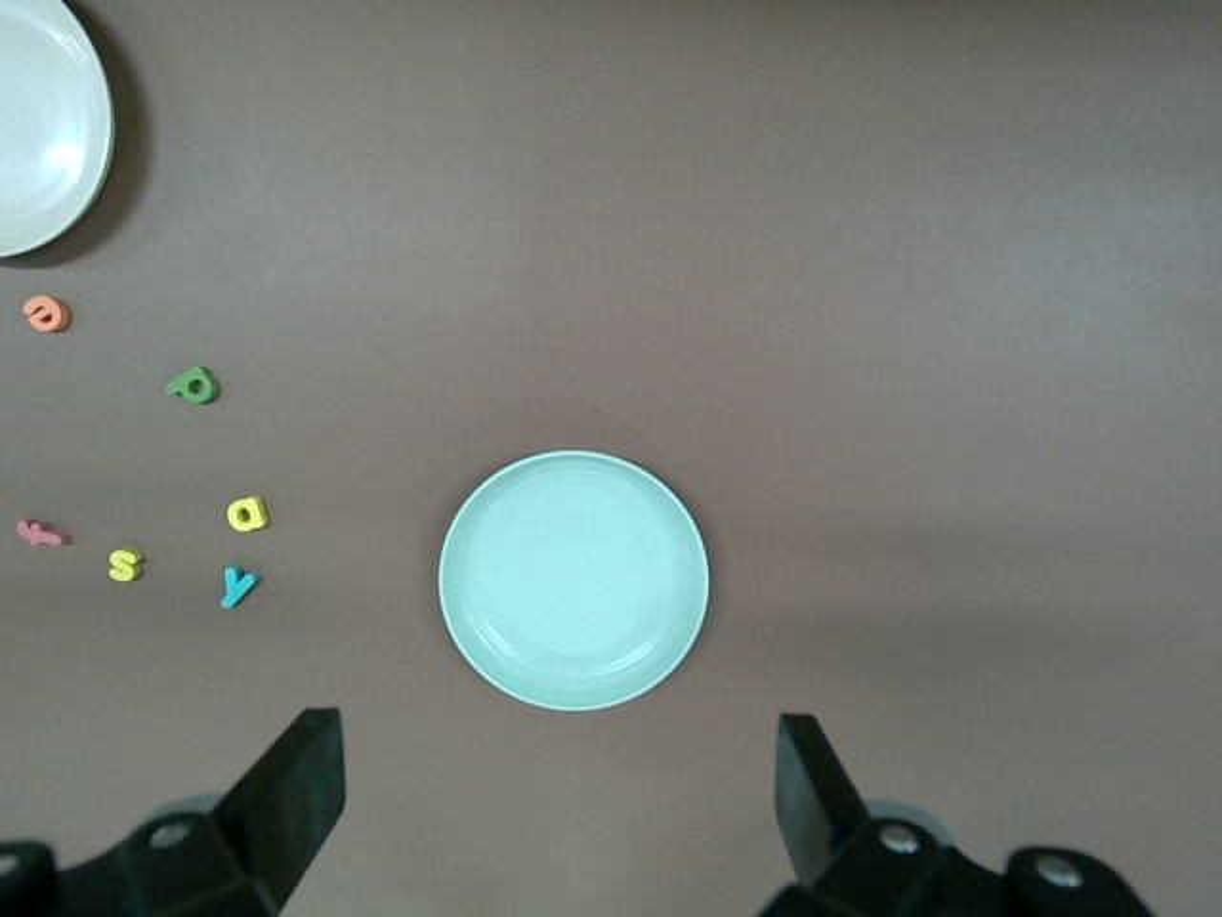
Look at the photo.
need width of the green plate at pixel column 575, row 564
A. 317 mm
B. 78 mm
C. 198 mm
D. 124 mm
=> C. 198 mm
